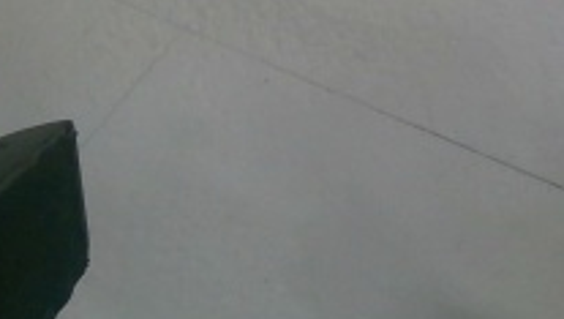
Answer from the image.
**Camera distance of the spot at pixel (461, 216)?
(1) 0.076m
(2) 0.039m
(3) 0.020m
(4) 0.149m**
4

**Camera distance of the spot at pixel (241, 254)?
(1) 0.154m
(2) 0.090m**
1

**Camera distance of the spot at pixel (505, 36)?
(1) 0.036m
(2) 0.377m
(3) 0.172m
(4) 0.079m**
3

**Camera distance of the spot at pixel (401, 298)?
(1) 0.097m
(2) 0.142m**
2

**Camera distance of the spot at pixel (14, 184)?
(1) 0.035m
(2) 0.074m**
2

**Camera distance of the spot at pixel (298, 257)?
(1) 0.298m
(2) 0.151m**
2

